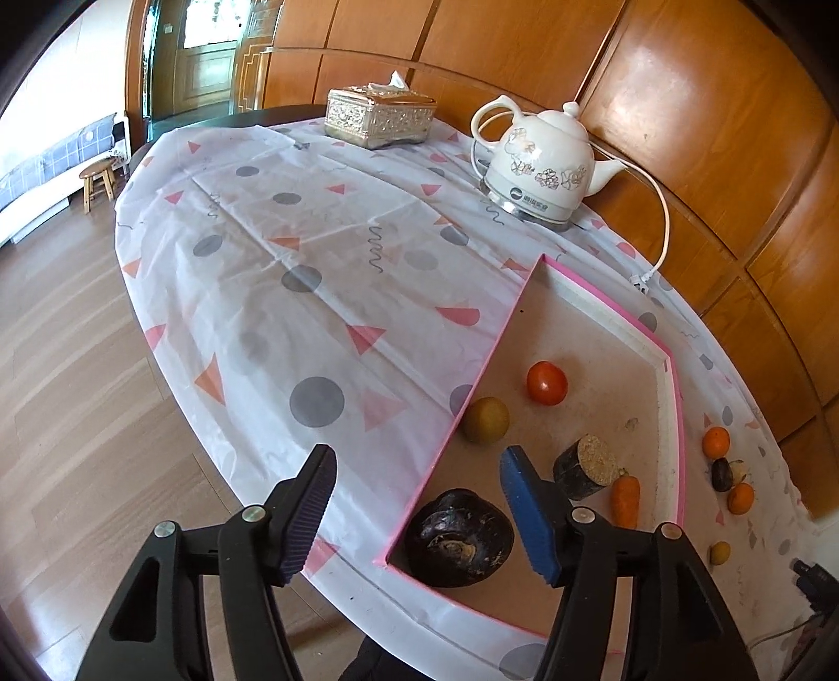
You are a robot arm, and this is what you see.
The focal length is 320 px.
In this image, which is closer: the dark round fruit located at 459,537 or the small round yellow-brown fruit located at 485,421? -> The dark round fruit
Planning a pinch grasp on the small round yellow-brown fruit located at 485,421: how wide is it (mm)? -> 28 millimetres
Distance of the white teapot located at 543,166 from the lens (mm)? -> 344 millimetres
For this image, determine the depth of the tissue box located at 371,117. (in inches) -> 15.3 inches
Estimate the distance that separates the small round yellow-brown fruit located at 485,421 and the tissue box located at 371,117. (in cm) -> 48.1 centimetres
